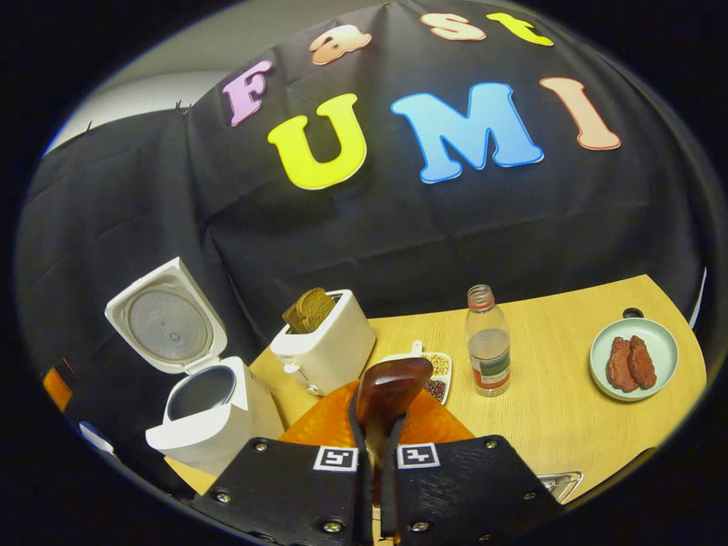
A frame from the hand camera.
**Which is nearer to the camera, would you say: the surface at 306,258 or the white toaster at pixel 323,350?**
the white toaster at pixel 323,350

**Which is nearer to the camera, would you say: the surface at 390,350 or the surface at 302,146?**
the surface at 390,350

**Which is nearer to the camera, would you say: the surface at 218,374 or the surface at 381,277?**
the surface at 218,374

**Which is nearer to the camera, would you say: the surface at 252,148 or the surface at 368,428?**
the surface at 368,428

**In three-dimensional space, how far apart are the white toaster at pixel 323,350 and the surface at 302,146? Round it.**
0.64 m

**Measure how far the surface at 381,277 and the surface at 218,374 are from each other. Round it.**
0.55 m

